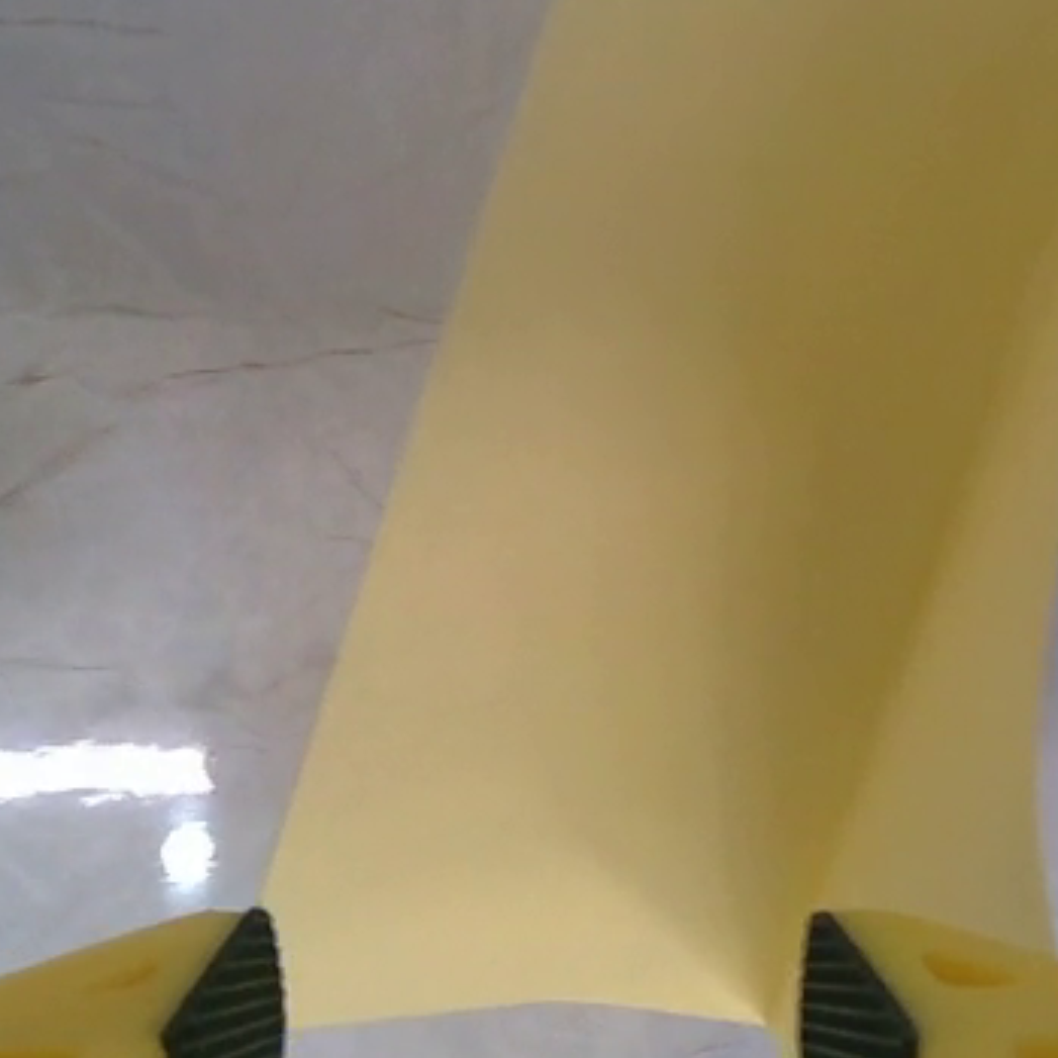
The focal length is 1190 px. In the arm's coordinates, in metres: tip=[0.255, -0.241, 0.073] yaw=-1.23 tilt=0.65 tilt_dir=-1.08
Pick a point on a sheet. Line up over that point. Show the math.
Sheet: at (759, 489)
Going straight down, the gripper lands at: (231, 688)
Gap right in the image ≈ 0.083 m
Gap up in the image ≈ 0.007 m
Image right, in the arm's axes = (cos(yaw), sin(yaw)) = (cos(-1.23), sin(-1.23)) = (0.334, -0.942)
Image up, in the arm's axes = (-sin(yaw), cos(yaw)) = (0.942, 0.334)
Move = gap right × image right + gap up × image up = 0.083 × (0.334, -0.942) + 0.007 × (0.942, 0.334) = (0.034, -0.076) m
New position = tip + move = (0.255, -0.241) + (0.034, -0.076) = (0.289, -0.317) m
Distance to move = √(0.034² + (-0.076)²) = 0.083 m
Lined up before moving (within 0.02 m)? 0.083 ≥ 0.02, so no
